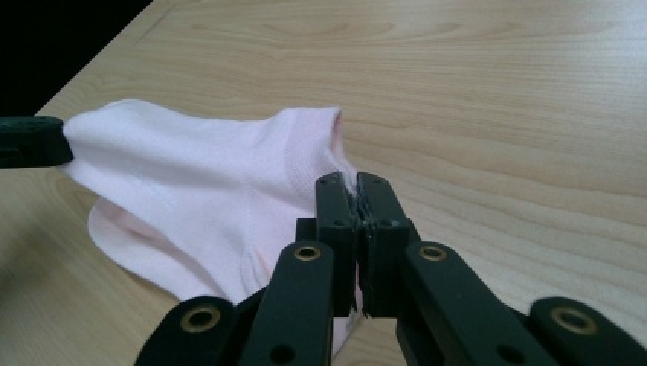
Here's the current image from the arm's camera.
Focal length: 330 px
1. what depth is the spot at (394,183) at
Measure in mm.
181mm
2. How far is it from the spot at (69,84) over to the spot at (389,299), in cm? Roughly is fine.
53cm
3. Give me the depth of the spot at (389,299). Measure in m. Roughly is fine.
0.08m
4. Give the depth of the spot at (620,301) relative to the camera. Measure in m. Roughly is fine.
0.12m
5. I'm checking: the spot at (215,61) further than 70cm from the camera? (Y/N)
N
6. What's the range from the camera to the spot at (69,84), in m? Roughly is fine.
0.44m
